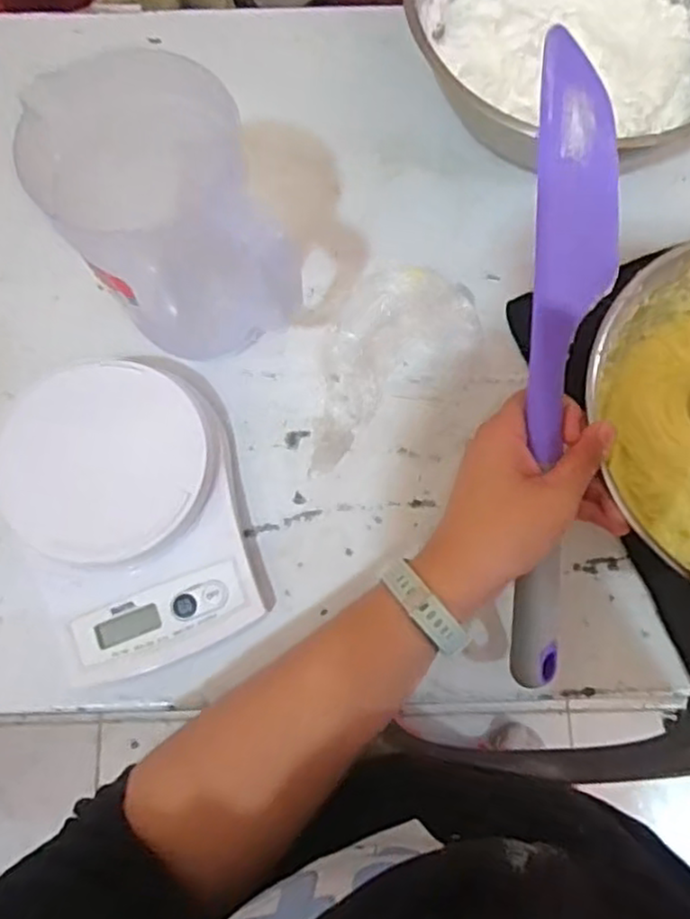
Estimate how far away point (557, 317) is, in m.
0.362
